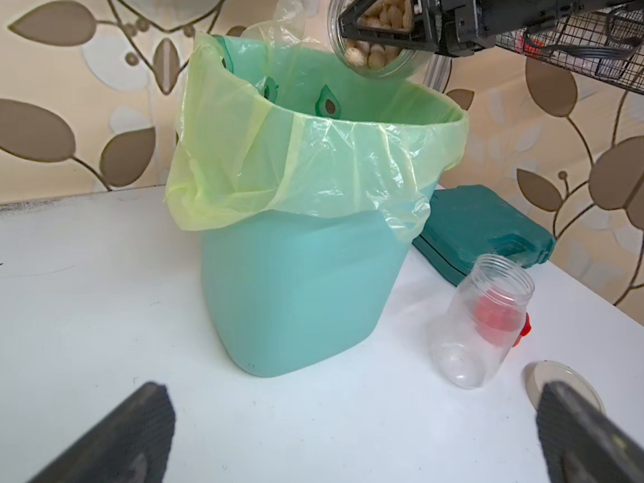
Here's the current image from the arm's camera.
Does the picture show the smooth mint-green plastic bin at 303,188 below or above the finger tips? Above.
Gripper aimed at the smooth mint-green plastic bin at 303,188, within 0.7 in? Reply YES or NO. NO.
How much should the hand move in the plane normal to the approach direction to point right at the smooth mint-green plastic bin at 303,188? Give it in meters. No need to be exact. Left by 0.03 m; down by 0.02 m.
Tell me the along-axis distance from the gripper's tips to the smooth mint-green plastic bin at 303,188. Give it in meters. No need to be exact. 0.15 m.
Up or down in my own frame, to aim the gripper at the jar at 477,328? Down.
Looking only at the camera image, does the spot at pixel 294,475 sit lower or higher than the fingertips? Lower.
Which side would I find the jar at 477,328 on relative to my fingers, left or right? Right.
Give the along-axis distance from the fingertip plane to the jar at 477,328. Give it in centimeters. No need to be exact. 22 cm.
